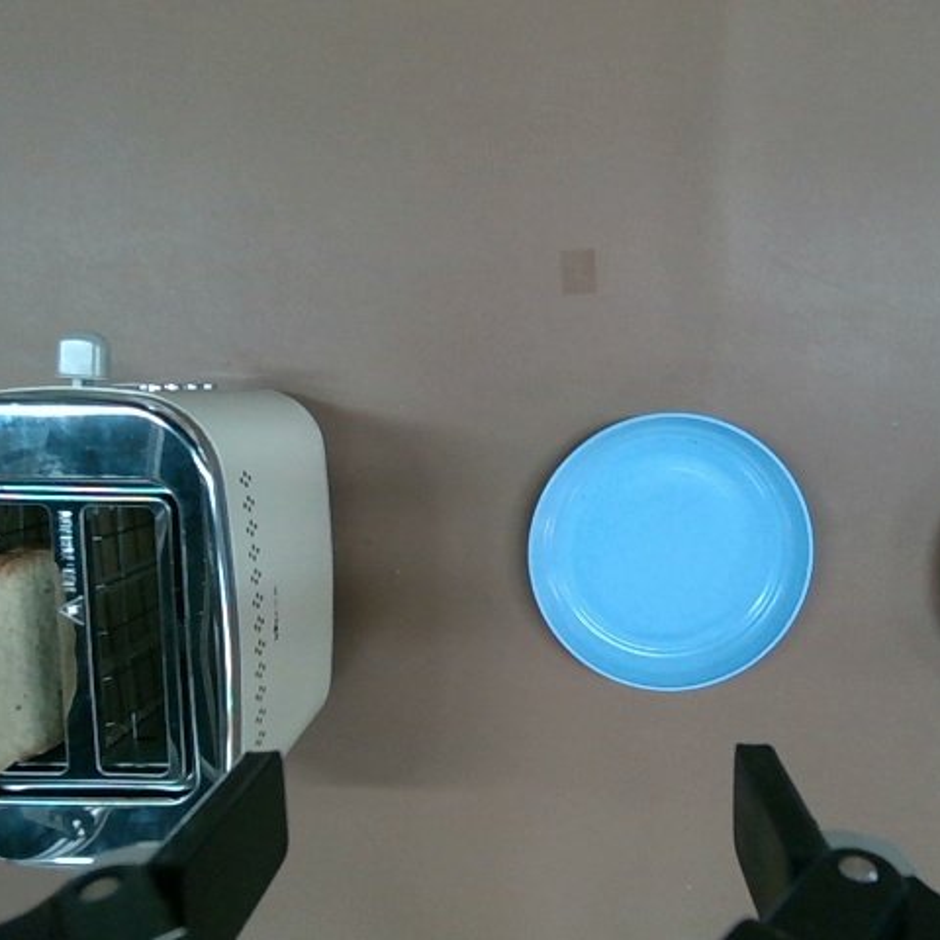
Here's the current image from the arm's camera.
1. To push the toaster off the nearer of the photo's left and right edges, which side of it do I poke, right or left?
right
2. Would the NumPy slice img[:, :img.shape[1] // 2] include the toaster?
yes
